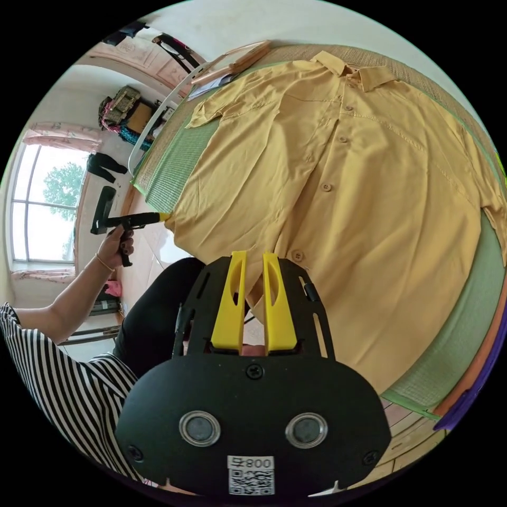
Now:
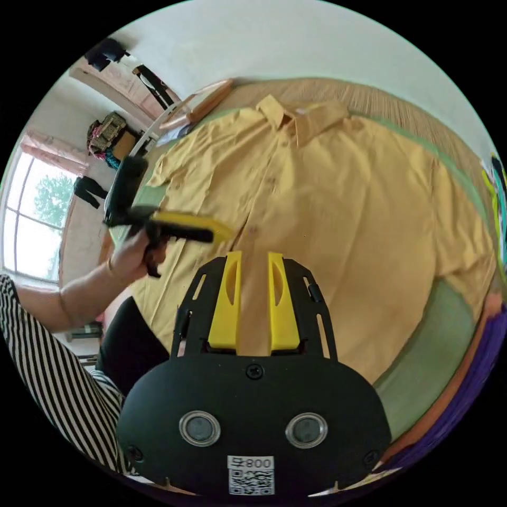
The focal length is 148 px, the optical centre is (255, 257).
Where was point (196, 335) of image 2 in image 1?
on the gripper
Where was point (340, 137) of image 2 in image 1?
[395, 93]
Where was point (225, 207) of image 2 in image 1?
[306, 124]
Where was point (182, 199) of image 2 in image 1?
[244, 124]
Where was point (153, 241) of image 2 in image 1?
moved
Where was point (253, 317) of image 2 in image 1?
[361, 217]
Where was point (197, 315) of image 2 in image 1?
on the gripper
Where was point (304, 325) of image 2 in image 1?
on the gripper
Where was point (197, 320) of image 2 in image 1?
on the gripper
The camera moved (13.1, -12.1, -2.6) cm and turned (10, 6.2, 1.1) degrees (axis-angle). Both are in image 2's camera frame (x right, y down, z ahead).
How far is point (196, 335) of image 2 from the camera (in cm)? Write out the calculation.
In image 1: it moves with the camera, so can't triangulate
Estimated depth ≈ 6.1 cm
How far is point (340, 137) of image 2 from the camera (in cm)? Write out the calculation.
In image 1: (395, 93)
Lens distortion: too large to triangulate
Estimated depth ≈ 22.3 cm
